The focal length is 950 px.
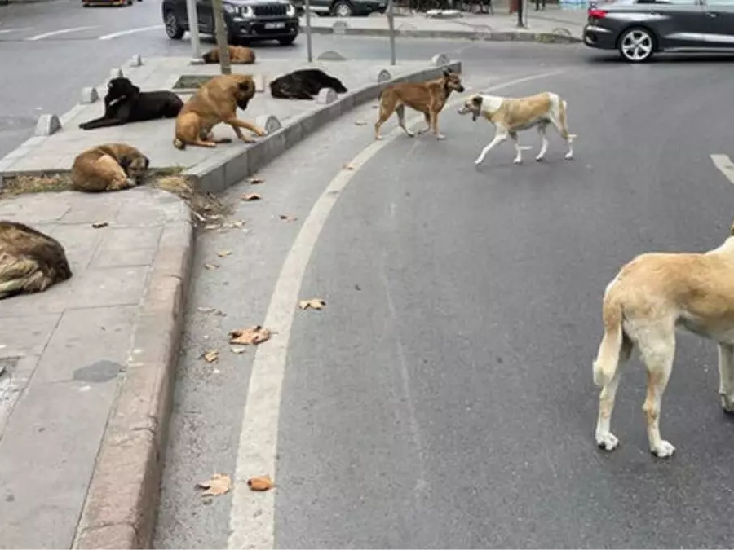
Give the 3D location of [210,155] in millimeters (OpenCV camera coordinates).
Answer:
(-1490, -1144, 9041)

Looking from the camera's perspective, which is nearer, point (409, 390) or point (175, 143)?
point (409, 390)

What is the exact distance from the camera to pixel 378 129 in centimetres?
1098

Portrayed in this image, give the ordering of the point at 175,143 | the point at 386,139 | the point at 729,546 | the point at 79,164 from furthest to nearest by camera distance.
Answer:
the point at 386,139
the point at 175,143
the point at 79,164
the point at 729,546

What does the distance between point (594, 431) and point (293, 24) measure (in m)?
20.4

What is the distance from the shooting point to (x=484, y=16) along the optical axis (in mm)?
31210

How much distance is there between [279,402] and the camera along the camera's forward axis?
438 cm

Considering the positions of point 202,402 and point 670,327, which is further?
point 202,402

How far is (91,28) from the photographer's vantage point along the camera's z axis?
2872cm

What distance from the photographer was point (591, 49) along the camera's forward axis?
21.9 meters

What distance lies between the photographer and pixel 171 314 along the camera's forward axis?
4963mm

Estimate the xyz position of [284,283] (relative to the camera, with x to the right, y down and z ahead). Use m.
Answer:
(-0.52, 0.06, 5.97)

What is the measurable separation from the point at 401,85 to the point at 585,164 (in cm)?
254

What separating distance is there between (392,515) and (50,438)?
53.7 inches

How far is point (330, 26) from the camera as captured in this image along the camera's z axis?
27.4 metres

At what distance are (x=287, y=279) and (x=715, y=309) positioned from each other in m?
3.04

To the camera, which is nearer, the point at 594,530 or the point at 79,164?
the point at 594,530

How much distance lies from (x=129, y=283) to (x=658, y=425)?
3.10m

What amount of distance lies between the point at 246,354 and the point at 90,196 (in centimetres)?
329

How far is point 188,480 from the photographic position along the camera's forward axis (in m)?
3.73

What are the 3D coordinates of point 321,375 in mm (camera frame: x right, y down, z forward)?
(-223, 493, 4662)

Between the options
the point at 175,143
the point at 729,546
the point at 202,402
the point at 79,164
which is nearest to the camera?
the point at 729,546

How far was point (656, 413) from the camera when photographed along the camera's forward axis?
3.76 m
